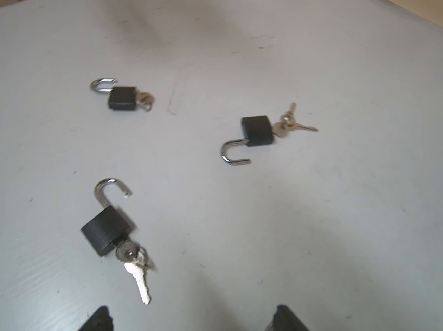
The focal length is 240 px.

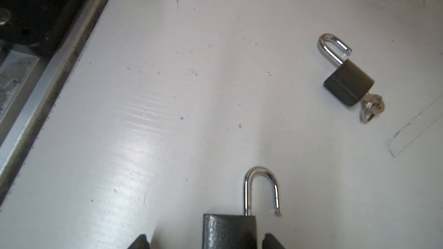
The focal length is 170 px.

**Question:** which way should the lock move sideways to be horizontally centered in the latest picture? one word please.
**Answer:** left

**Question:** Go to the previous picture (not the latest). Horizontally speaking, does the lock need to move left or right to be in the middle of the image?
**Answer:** right

